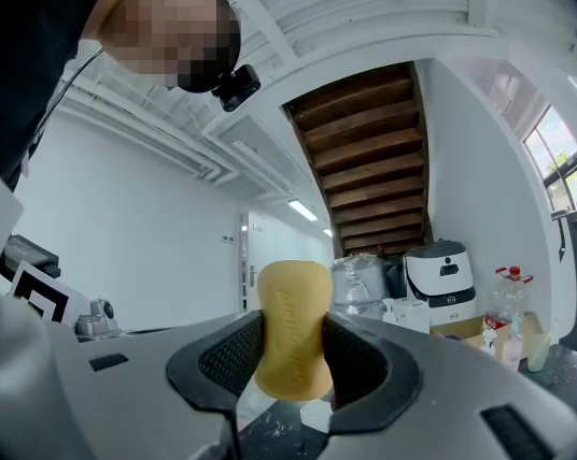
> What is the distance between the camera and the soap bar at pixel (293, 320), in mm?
87 mm
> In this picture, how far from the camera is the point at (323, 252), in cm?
536.2 cm
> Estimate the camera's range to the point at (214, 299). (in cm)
181.7 cm
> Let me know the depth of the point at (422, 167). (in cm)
138.7 cm
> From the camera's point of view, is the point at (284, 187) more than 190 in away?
No
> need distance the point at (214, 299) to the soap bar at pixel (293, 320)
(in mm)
2112 mm
